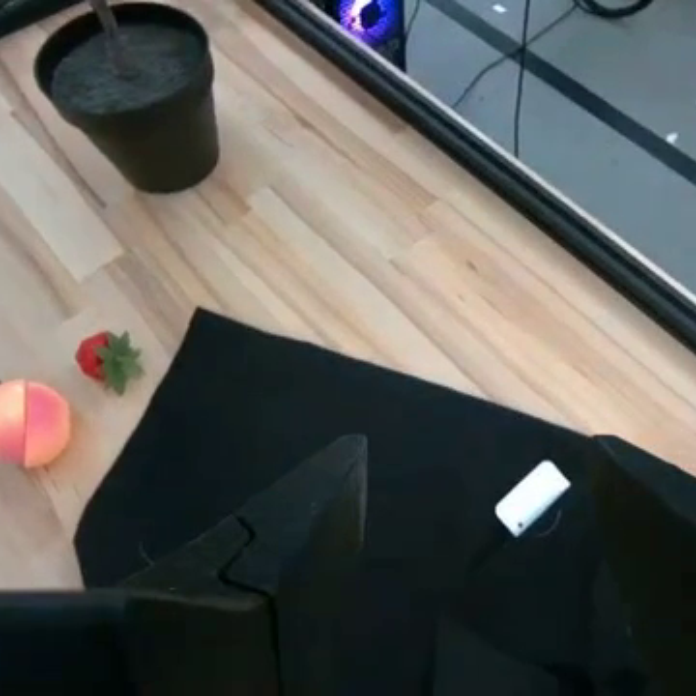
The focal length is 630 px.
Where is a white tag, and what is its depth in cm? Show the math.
Location: (542, 486)
Endpoints: (505, 524), (558, 470)
Span in the image = sqrt((558 - 505)**2 + (524 - 470)**2) = 76 px
Actual span ~ 4.8 cm
Depth = focal length * actual span / span in the image = 630 * 4.8 / 76 = 39.8 cm
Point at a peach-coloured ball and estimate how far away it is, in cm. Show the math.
Location: (22, 414)
Endpoints: (22, 379), (22, 464)
Span in the image = 464 - 379 = 85 px
Actual span ~ 5.1 cm
Depth = focal length * actual span / span in the image = 630 * 5.1 / 85 = 37.8 cm
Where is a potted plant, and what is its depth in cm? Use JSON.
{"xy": [120, 64], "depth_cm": 45.5}
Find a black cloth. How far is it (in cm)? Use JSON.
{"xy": [260, 397], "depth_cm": 42.1}
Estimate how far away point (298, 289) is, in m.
0.468
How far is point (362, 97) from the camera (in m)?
0.567
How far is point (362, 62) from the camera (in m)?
0.573
